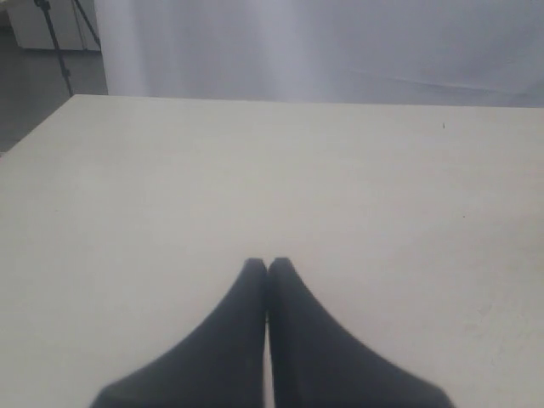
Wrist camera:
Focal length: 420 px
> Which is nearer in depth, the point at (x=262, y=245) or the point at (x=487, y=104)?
The point at (x=262, y=245)
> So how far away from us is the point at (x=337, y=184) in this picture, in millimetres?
Approx. 476 mm
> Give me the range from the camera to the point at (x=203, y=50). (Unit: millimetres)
Approx. 932 mm
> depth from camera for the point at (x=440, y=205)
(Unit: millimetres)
Approx. 439 mm
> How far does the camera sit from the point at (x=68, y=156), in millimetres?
Approx. 531 mm
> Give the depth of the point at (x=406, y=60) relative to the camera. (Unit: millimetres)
Approx. 944 mm
